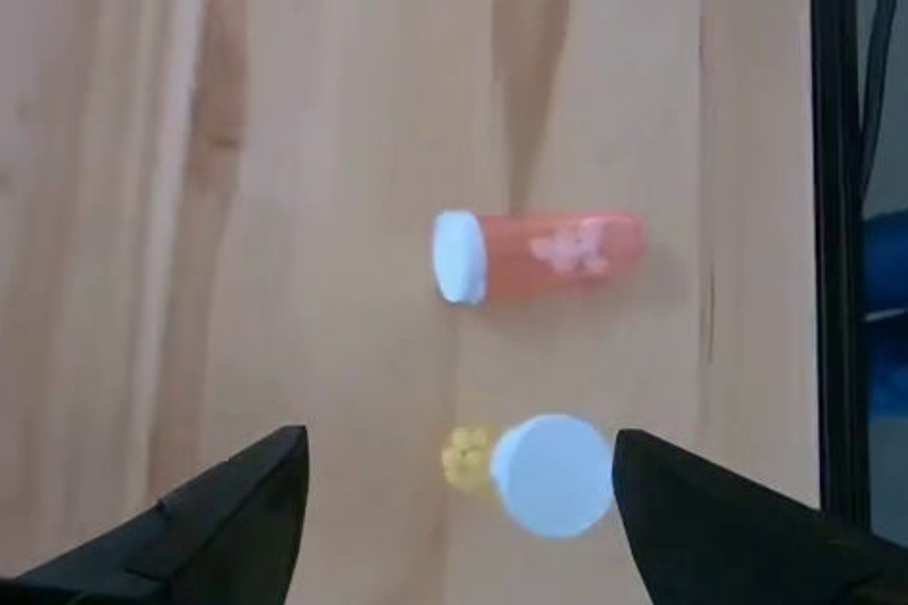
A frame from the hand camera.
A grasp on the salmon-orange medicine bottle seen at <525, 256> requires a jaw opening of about 0.027m.
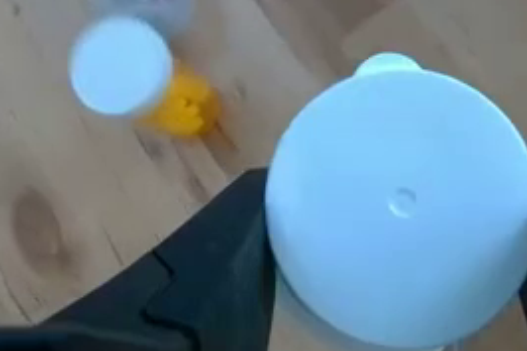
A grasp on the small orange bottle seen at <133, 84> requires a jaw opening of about 0.023m.
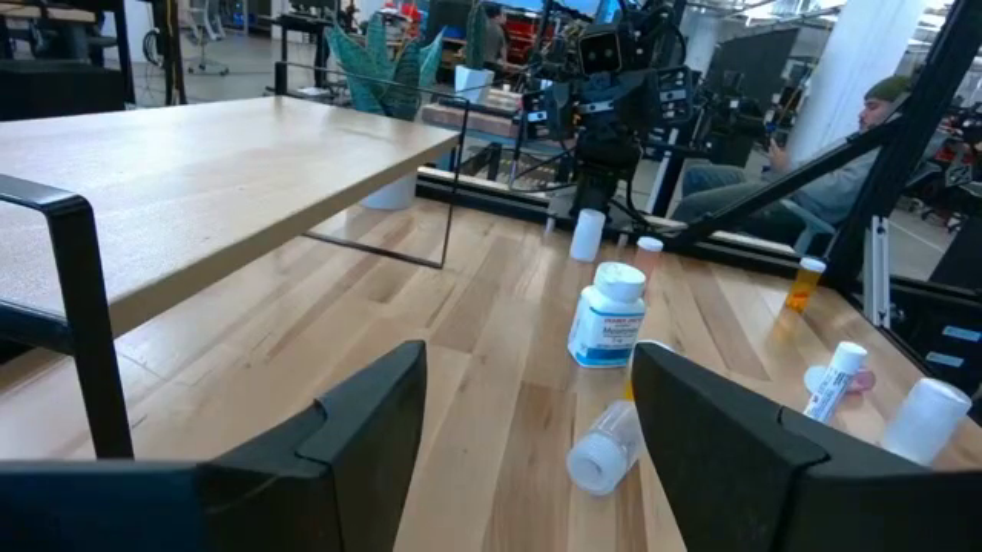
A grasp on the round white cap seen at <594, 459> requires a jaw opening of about 0.030m.
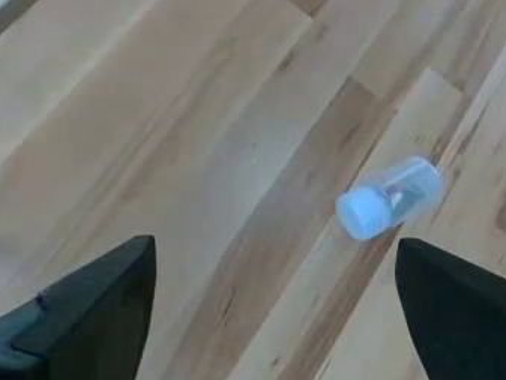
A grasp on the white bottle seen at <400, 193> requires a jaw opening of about 0.033m.
